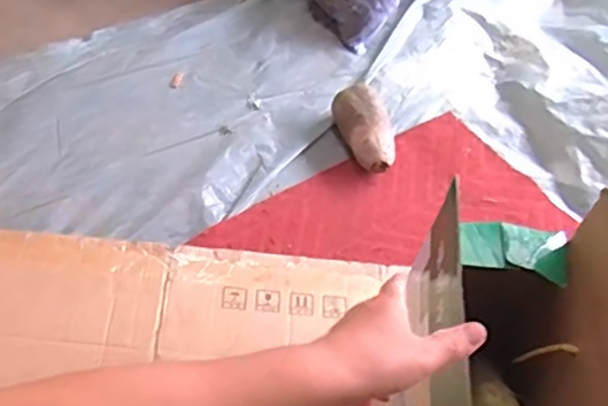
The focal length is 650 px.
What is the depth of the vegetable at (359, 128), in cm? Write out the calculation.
Endpoints: (346, 88), (385, 169)
True span ~ 14.5 cm
Span in the image = sqrt((385 - 346)**2 + (169 - 88)**2) = 90 px
Depth = focal length * true span / span in the image = 650 * 14.5 / 90 = 104.7 cm
